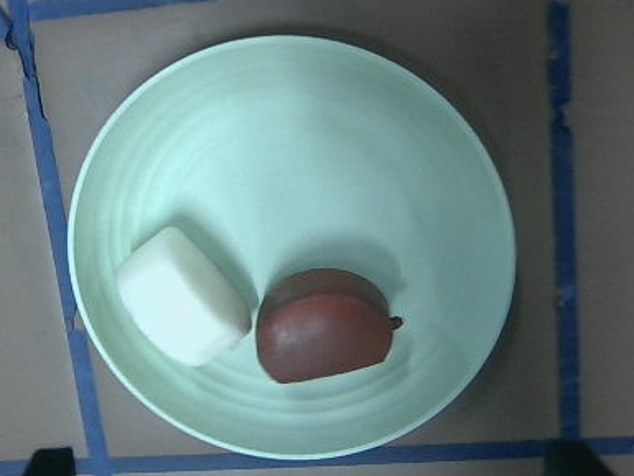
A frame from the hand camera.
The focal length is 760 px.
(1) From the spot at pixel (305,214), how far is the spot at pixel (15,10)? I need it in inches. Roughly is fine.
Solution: 7 inches
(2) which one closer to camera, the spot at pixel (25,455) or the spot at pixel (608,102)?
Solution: The spot at pixel (608,102)
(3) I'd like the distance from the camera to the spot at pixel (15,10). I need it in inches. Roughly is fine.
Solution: 13 inches
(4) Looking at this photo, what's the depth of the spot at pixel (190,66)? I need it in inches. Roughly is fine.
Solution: 13 inches
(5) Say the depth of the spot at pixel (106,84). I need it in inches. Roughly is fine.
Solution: 14 inches
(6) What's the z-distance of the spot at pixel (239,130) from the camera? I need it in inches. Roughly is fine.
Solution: 14 inches
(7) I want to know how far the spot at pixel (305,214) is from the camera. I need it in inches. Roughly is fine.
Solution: 14 inches
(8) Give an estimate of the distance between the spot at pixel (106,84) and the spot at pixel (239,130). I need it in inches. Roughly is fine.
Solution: 3 inches
